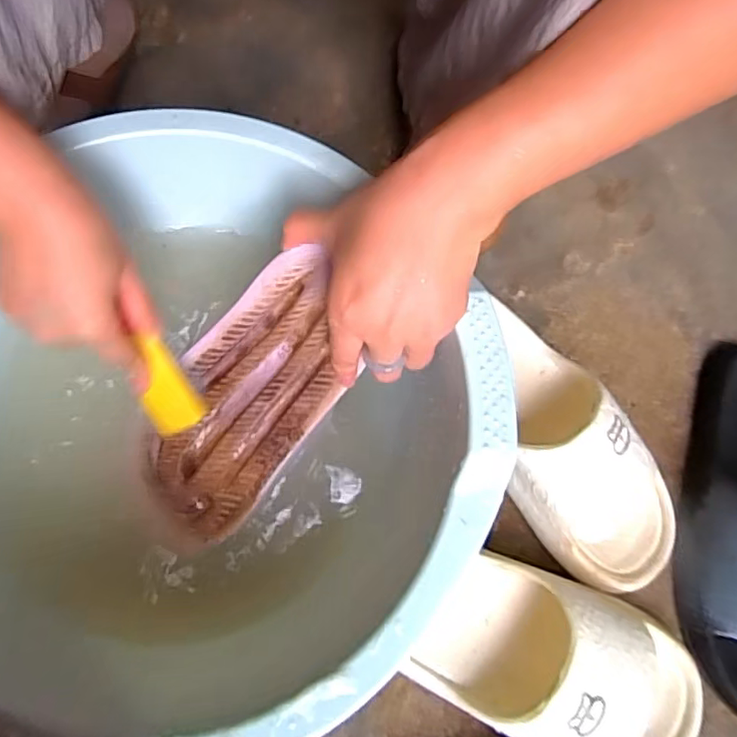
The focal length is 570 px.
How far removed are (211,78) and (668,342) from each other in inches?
19.05

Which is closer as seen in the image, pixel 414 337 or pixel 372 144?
pixel 414 337

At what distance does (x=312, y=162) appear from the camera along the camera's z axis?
1.162 ft

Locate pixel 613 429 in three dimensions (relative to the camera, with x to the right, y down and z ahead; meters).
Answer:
(0.163, 0.035, 0.442)

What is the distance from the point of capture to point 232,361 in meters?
0.41

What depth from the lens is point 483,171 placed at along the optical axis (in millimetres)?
273

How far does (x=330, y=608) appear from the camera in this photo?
380 millimetres

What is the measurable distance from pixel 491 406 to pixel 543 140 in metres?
0.14

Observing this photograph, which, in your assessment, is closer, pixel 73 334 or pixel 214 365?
pixel 73 334

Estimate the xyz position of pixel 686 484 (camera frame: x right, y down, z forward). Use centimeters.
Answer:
(23.8, 8.1, 51.3)

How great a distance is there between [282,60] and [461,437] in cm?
42.4

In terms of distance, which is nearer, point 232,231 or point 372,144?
point 232,231

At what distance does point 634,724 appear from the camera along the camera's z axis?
1.371ft

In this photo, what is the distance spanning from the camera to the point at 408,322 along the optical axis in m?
0.31

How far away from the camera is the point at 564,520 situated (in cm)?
44.7

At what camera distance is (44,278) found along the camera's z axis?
0.943 ft

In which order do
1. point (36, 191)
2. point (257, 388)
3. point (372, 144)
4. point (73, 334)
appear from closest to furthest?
point (36, 191)
point (73, 334)
point (257, 388)
point (372, 144)

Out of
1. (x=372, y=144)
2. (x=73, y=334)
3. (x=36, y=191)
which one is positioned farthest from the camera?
(x=372, y=144)

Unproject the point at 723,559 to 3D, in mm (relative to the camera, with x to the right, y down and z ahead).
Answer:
(240, 125, 479)

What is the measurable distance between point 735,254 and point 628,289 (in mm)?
104

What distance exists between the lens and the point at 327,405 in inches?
15.58

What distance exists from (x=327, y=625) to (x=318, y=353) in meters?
0.16

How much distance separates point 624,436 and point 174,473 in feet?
1.04
